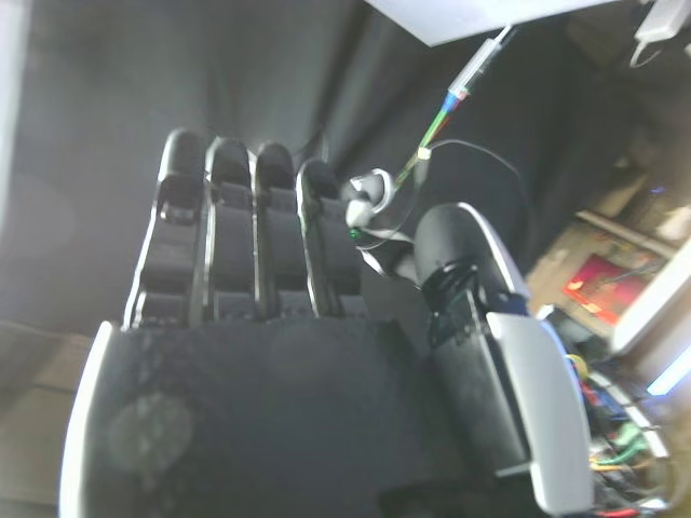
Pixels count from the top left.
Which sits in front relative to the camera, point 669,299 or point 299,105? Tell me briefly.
Point 669,299 is in front.
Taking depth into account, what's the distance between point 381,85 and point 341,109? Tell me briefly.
It comes to 11.3 cm.
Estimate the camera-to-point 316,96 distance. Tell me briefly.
The depth is 82.6 cm.
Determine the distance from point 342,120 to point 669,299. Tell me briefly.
They're about 74.2 cm apart.
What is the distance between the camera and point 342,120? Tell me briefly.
That's 84.9 cm.
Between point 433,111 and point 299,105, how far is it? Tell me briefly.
roughly 35.0 cm
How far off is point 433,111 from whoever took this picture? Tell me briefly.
That's 89.9 cm.
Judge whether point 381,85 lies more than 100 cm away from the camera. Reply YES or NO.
NO
